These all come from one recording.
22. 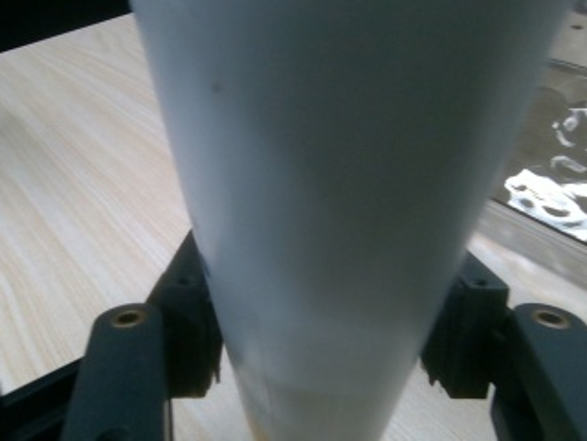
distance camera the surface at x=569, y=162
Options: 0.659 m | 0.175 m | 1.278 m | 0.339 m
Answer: 0.175 m
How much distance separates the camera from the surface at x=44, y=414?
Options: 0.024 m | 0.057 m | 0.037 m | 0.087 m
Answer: 0.057 m
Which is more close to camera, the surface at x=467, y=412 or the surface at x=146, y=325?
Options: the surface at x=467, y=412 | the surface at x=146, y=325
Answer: the surface at x=146, y=325
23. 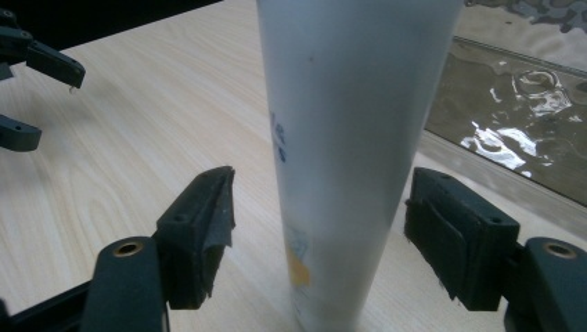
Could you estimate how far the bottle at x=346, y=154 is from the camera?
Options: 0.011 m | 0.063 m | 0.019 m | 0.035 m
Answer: 0.063 m
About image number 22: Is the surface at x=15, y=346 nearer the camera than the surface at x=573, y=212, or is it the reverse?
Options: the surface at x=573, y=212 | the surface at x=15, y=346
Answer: the surface at x=15, y=346
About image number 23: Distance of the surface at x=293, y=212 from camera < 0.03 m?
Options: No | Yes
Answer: No
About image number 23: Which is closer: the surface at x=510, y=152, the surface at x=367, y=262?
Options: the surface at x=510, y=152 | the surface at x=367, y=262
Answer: the surface at x=367, y=262
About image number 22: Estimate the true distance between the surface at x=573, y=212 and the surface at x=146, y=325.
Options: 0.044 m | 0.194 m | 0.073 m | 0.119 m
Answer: 0.194 m
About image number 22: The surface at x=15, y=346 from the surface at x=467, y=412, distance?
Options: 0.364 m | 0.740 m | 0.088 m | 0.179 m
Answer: 0.179 m
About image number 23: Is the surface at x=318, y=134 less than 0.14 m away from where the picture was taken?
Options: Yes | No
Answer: Yes
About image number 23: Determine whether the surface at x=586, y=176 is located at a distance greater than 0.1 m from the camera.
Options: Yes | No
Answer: Yes
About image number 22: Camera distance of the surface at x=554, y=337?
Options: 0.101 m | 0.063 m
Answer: 0.063 m
